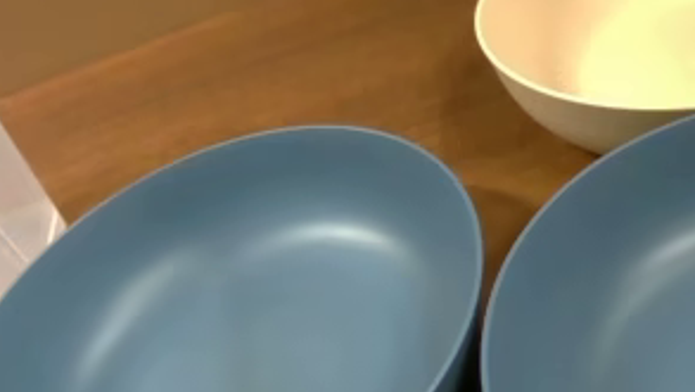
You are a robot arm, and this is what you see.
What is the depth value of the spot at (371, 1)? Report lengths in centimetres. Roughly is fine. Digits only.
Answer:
53
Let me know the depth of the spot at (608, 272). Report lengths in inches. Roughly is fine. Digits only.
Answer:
10
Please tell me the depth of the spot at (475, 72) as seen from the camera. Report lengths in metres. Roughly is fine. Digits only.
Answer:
0.43
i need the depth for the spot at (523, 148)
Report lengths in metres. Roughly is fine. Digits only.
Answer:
0.36
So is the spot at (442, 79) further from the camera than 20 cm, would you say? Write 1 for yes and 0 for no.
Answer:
1
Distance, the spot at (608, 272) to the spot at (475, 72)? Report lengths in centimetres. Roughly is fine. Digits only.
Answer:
19
